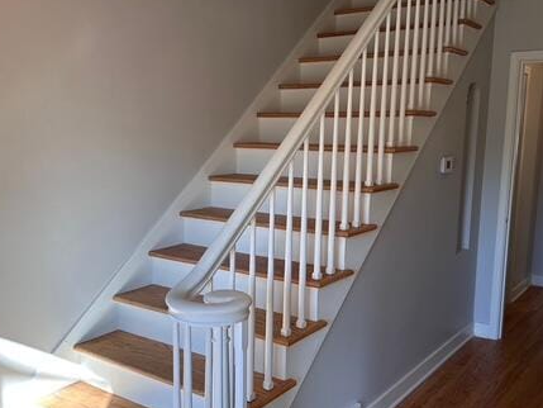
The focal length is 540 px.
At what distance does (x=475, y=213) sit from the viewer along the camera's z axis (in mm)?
3941

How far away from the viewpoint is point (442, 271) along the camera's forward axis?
3503 mm

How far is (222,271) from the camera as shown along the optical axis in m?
2.57

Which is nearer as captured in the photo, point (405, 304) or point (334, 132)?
point (334, 132)

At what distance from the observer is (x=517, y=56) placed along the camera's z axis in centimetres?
376

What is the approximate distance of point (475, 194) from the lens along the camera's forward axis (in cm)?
390

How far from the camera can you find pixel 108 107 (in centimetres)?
268

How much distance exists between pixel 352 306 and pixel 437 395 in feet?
3.51

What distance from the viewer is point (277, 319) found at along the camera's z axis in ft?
7.65

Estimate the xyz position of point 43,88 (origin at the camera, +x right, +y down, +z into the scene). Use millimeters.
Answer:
(-977, -495, 2426)

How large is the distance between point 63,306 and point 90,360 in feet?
0.93

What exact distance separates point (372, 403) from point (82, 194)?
1810 millimetres

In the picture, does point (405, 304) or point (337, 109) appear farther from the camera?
point (405, 304)

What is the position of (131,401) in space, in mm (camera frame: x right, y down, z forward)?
(-627, 881, 2427)

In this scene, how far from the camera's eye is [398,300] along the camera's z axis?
2979mm

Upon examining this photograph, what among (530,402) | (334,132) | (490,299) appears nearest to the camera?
(334,132)

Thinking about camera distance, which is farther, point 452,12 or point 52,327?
point 452,12

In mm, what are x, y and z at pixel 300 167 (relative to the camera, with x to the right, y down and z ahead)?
(165, -200, 3036)

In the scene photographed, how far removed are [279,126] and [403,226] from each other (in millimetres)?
1026

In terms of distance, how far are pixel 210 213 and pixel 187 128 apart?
493 millimetres

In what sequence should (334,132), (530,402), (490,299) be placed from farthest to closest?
(490,299) → (530,402) → (334,132)

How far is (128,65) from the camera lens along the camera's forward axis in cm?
276

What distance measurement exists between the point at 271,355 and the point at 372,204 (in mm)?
924
